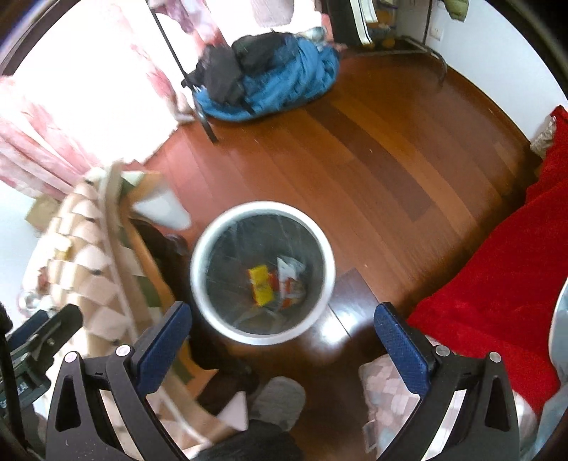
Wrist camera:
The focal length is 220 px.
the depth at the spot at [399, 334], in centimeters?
7.9 centimetres.
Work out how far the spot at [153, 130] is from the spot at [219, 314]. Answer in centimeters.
93.1 centimetres.
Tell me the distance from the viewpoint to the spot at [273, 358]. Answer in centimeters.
56.9 centimetres.
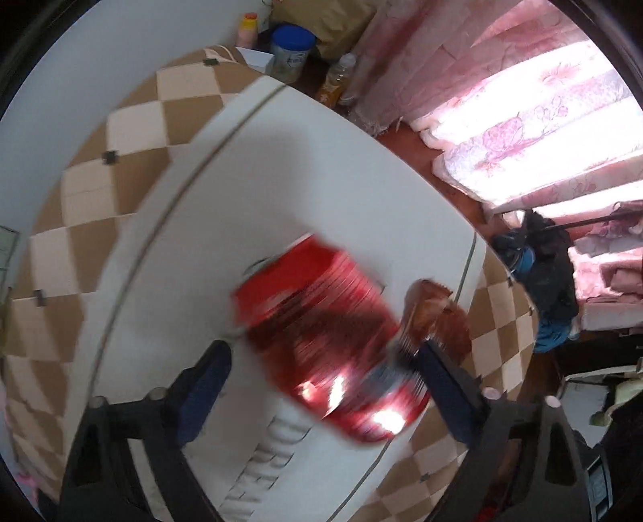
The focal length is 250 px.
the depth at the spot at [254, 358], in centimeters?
13.1 centimetres.
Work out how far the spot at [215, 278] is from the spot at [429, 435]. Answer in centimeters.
21.1 centimetres.
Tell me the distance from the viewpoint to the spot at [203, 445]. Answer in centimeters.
11.3 centimetres.
